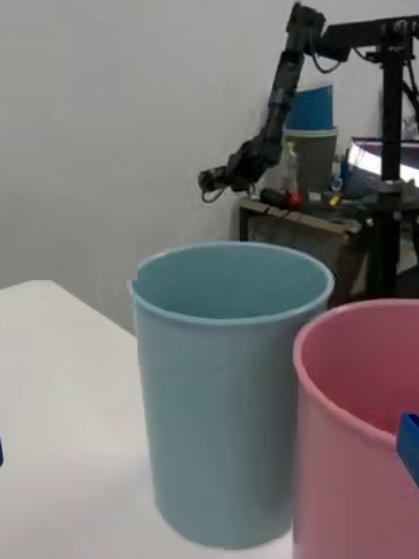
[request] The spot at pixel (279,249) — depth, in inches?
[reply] Approx. 19.0 in.
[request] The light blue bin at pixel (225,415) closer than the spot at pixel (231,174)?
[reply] Yes.
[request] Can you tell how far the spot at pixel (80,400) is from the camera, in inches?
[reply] Approx. 25.4 in.
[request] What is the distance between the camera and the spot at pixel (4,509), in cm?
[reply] Approx. 48.6 cm.
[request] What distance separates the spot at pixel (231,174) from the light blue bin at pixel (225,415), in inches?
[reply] Approx. 24.3 in.
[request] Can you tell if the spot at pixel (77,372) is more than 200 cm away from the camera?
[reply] No.
